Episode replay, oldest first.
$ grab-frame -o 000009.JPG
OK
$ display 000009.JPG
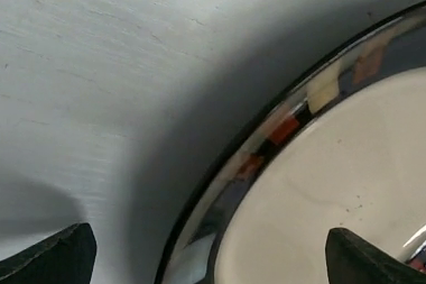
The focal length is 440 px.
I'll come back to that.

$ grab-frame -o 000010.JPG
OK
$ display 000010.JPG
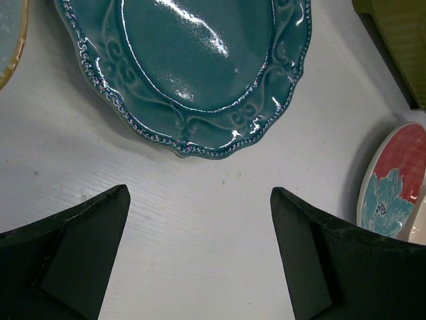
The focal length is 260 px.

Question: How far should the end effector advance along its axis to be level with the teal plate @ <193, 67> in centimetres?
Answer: 10.4 cm.

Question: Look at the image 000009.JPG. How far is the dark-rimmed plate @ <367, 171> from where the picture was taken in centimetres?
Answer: 20.6 cm.

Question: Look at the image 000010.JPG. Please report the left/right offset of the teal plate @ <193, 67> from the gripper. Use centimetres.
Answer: Left: 0.6 cm.

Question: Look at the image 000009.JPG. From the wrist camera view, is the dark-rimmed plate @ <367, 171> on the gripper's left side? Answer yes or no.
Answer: No.

